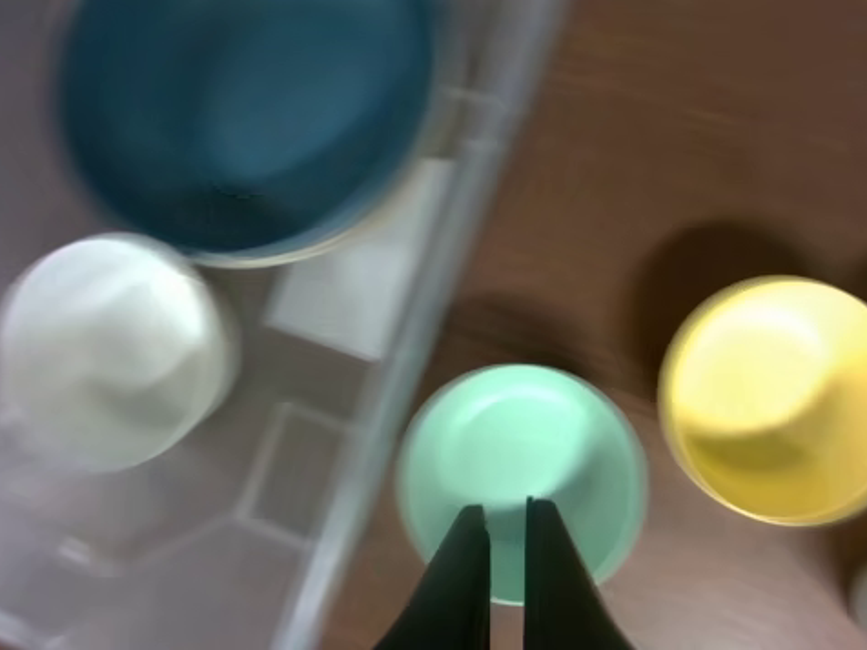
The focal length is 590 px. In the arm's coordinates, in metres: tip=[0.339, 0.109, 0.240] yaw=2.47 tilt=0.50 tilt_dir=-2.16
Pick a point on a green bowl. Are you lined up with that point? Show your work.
Green bowl: pixel (520, 434)
Going straight down, the gripper lands at: (515, 411)
Error right in the image ≈ 0.004 m
Error up in the image ≈ -0.013 m
Image right, in the arm's axes = (cos(yaw), sin(yaw)) = (cos(2.47), sin(2.47)) = (-0.783, 0.622)
Image up, in the arm's axes = (-sin(yaw), cos(yaw)) = (-0.622, -0.783)
Move = error right * image right + error up * image up = 0.004 * (-0.783, 0.622) + (-0.013) * (-0.622, -0.783) = (0.005, 0.013) m
Target = tip + move = (0.339, 0.109) + (0.005, 0.013) = (0.344, 0.122) m
Distance to move = sqrt(0.005^2 + 0.013^2) = 0.014 m
Lined up (within 0.02 m)? 0.014 < 0.02, so yes
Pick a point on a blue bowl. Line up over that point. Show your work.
Blue bowl: pixel (244, 97)
Going straight down, the gripper lands at: (515, 411)
Error right in the image ≈ -0.152 m
Error up in the image ≈ 0.179 m
Image right, in the arm's axes = (cos(yaw), sin(yaw)) = (cos(2.47), sin(2.47)) = (-0.783, 0.622)
Image up, in the arm's axes = (-sin(yaw), cos(yaw)) = (-0.622, -0.783)
Move = error right * image right + error up * image up = -0.152 * (-0.783, 0.622) + 0.179 * (-0.622, -0.783) = (0.008, -0.235) m
Target = tip + move = (0.339, 0.109) + (0.008, -0.235) = (0.347, -0.126) m
Distance to move = sqrt(0.008^2 + (-0.235)^2) = 0.235 m
Lined up before moving (within 0.02 m)? 0.235 >= 0.02, so no
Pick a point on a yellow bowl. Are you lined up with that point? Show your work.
Yellow bowl: pixel (791, 385)
Going straight down, the gripper lands at: (515, 411)
Error right in the image ≈ 0.156 m
Error up in the image ≈ 0.016 m
Image right, in the arm's axes = (cos(yaw), sin(yaw)) = (cos(2.47), sin(2.47)) = (-0.783, 0.622)
Image up, in the arm's axes = (-sin(yaw), cos(yaw)) = (-0.622, -0.783)
Move = error right * image right + error up * image up = 0.156 * (-0.783, 0.622) + 0.016 * (-0.622, -0.783) = (-0.132, 0.085) m
Target = tip + move = (0.339, 0.109) + (-0.132, 0.085) = (0.207, 0.194) m
Distance to move = sqrt((-0.132)^2 + 0.085^2) = 0.157 m
Lined up (within 0.02 m)? 0.157 >= 0.02, so no
